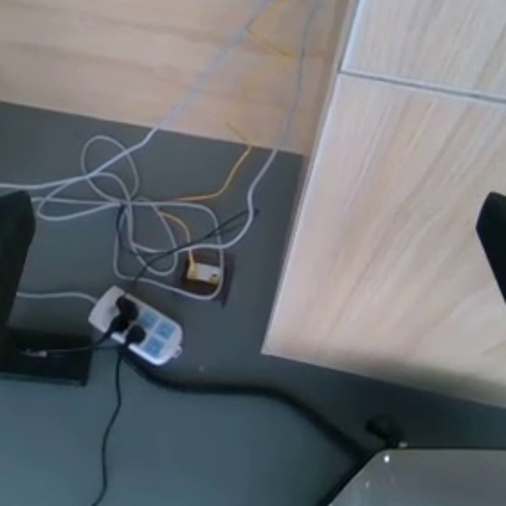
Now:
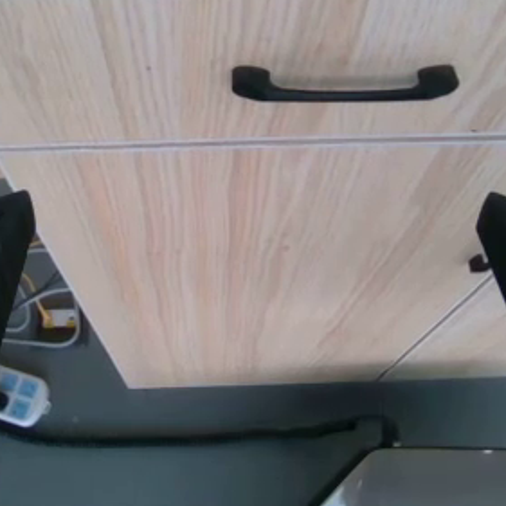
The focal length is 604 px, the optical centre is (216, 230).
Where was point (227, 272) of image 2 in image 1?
[456, 251]
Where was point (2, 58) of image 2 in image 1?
out of view
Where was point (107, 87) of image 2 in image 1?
[497, 30]
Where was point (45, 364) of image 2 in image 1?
[184, 312]
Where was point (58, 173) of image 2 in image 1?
[382, 110]
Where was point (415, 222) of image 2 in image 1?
out of view
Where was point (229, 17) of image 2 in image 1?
out of view
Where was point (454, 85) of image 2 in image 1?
out of view
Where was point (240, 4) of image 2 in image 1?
out of view
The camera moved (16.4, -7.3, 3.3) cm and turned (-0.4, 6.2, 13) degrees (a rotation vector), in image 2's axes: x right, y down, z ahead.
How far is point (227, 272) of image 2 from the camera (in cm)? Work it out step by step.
Match in image 1: (456, 251)
Lens distortion: small
With the camera's turn undone = (456, 251) rotated by (0.4, -6.2, -13) degrees = (382, 201)
Parallax in x = 382 - 227 = 155 px
Pixels from centre = 382 - 216 = 166 px
Depth = (focal length × move right - pixels from centre × move ahead) / parallax = (604 × 16.4 - 166 × 3.3) / 155 = (9905.6 - 547.8) / 155 = 9357.8 / 155 = 60.4 cm
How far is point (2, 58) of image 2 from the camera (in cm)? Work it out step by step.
Match in image 1: out of view, so can't triangulate
Depth ≈ 32.7 cm
